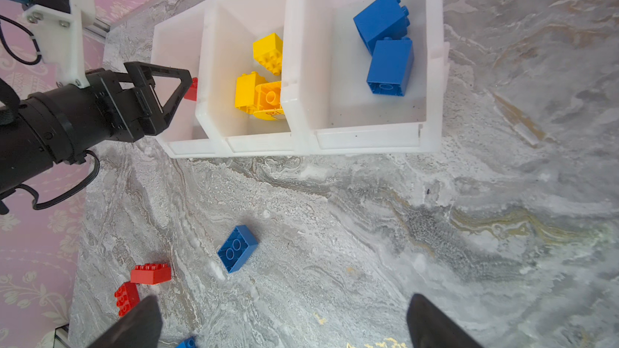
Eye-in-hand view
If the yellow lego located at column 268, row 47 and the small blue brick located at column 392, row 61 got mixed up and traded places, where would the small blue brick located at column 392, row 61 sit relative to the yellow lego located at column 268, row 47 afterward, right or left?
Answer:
left
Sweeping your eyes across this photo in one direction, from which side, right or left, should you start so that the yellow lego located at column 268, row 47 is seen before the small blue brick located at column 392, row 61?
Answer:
left
